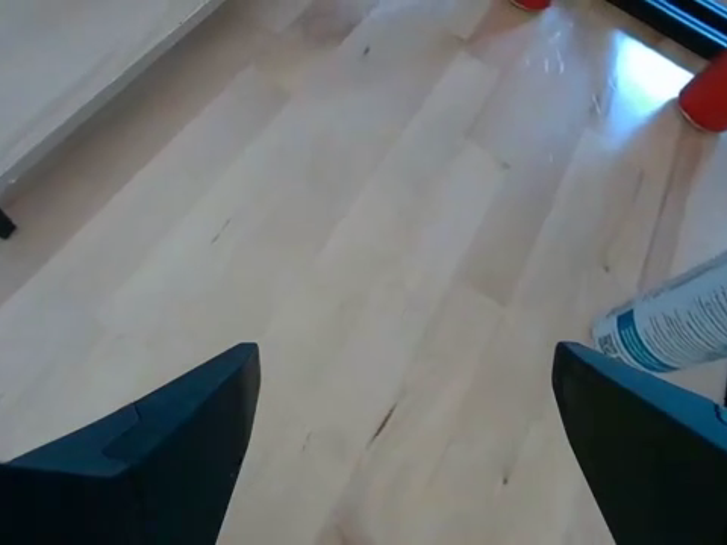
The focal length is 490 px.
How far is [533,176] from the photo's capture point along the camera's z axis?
433mm

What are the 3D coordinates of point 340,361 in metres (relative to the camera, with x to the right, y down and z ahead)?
(-0.016, 0.059, 0.326)

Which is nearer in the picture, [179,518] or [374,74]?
[179,518]

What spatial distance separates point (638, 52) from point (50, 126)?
1.887 feet

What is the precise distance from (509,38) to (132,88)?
36.4 cm

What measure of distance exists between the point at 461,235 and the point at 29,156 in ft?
0.979

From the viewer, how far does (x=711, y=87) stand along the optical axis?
0.487 metres

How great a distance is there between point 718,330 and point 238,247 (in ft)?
0.991

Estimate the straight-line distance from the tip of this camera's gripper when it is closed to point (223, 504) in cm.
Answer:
4.6

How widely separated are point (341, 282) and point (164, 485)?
285 mm

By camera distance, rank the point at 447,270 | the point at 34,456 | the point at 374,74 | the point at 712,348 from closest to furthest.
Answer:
the point at 34,456
the point at 712,348
the point at 447,270
the point at 374,74

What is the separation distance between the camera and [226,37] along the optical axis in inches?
16.41

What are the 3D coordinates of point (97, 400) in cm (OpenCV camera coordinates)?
(-15.7, 7.5, 28.4)

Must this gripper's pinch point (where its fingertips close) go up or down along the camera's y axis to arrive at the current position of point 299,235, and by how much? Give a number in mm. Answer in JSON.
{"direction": "up", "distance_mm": 47}

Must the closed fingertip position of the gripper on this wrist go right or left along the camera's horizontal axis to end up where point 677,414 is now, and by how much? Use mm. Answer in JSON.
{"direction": "right", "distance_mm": 37}

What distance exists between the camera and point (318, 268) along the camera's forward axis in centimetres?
34.9

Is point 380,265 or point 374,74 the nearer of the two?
point 380,265

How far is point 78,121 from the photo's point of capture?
0.313 meters

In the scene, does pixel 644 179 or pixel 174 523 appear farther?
pixel 644 179

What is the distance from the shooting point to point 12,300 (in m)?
0.294

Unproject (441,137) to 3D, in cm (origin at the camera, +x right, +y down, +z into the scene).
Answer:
(6.7, -11.7, 42.6)

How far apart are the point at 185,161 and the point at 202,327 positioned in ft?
0.423

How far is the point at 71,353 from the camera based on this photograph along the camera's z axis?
0.290 m

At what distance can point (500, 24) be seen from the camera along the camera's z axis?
19.98 inches

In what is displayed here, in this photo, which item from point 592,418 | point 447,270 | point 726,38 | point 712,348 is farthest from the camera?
point 726,38

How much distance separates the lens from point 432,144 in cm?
42.1

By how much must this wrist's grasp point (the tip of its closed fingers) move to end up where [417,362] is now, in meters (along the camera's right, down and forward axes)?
(0.029, 0.042, 0.229)
